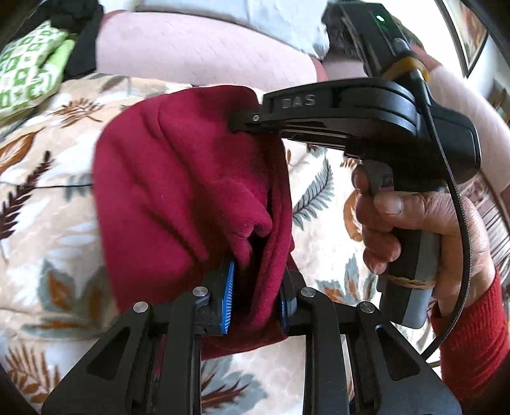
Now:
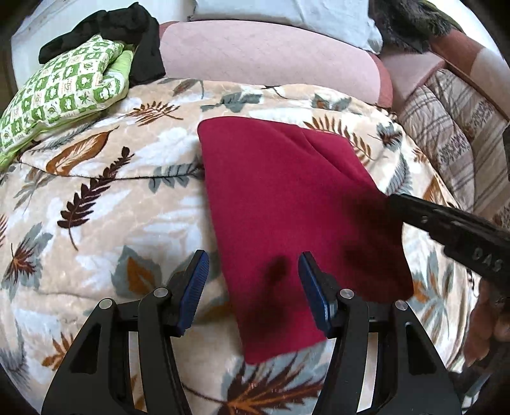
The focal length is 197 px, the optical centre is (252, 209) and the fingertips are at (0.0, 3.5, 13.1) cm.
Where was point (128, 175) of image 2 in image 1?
[47, 183]
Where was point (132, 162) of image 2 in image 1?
[52, 169]
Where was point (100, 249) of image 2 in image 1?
[25, 262]
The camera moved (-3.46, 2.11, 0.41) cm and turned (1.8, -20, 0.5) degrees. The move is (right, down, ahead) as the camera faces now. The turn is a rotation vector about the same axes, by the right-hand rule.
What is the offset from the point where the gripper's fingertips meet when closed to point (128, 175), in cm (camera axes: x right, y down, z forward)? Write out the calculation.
Same point in image 1: (47, 183)
Lens distortion: too large to triangulate
Depth by eye ≈ 22.8 cm
Right of the camera ≈ -17.0 cm
Down from the camera ≈ -4.6 cm
From the fingertips = (right, down, depth) - fingertips = (-17.0, -4.6, 22.8) - (0.0, 3.5, 13.1) = (-17.0, -8.1, 9.7) cm
Between the fingers? no
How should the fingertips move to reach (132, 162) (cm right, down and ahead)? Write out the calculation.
Same point in image 1: (52, 169)
Lens distortion: too large to triangulate
Depth by eye ≈ 24.6 cm
Right of the camera ≈ -17.6 cm
Down from the camera ≈ -6.8 cm
From the fingertips = (right, down, depth) - fingertips = (-17.6, -6.8, 24.6) - (0.0, 3.5, 13.1) = (-17.6, -10.3, 11.5) cm
Between the fingers? no
